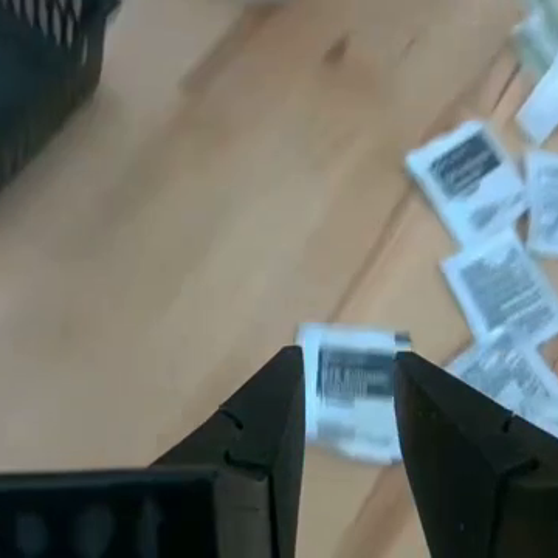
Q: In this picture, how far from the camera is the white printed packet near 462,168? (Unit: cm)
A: It's roughly 25.0 centimetres from the lens.
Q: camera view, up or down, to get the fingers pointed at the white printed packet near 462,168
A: Needs to go up.
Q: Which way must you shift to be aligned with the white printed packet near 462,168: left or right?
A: Right, judging by the image.
